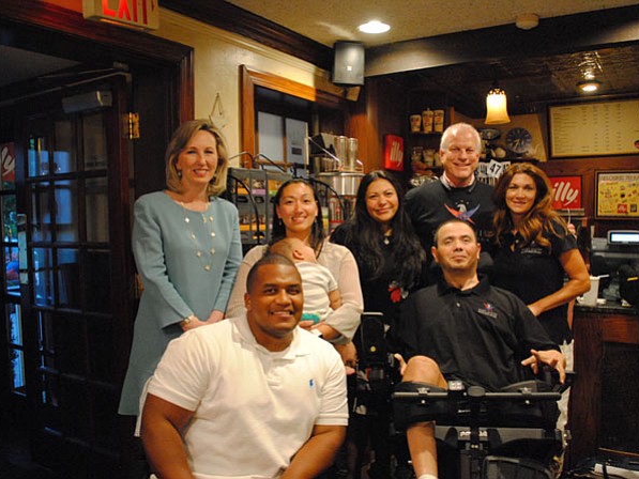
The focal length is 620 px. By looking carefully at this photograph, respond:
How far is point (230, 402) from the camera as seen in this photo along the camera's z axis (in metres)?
1.74

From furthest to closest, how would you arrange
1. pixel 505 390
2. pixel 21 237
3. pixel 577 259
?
1. pixel 21 237
2. pixel 577 259
3. pixel 505 390

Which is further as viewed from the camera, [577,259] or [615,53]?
[615,53]

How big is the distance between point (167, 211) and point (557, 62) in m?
3.83

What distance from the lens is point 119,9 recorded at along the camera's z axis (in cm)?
254

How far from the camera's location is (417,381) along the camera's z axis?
2.20 m

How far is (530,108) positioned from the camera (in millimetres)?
6710

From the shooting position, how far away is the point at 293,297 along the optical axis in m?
1.82

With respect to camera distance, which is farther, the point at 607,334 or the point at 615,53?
the point at 615,53

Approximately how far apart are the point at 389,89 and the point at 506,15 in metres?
1.32

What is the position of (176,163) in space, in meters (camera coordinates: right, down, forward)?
(-0.56, -0.30, 2.43)

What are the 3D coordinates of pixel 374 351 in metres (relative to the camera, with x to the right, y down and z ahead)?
(0.20, 0.41, 2.28)

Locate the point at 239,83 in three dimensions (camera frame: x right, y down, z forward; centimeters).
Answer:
(-45, -88, 350)

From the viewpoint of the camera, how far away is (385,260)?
2652mm

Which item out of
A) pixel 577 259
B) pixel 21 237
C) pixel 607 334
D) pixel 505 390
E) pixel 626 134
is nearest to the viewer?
pixel 505 390

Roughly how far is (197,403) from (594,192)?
5.88 meters

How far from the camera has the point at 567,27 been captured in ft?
12.1

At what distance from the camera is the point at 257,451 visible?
1.75 metres

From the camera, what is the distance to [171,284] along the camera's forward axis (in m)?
2.33

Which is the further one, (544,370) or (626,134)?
(626,134)

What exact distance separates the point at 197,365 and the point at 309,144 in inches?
101

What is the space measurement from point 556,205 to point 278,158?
3793 millimetres

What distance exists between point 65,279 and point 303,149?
1839mm
